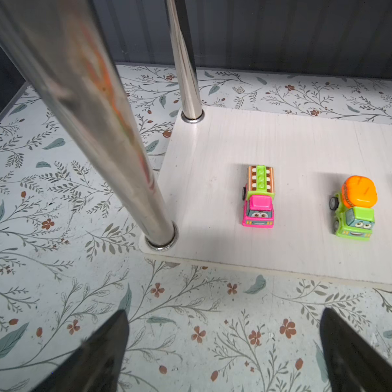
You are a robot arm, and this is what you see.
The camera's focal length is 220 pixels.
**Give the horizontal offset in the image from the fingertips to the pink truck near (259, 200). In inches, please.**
1.3in right or so.

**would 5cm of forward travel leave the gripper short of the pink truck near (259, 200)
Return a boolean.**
true

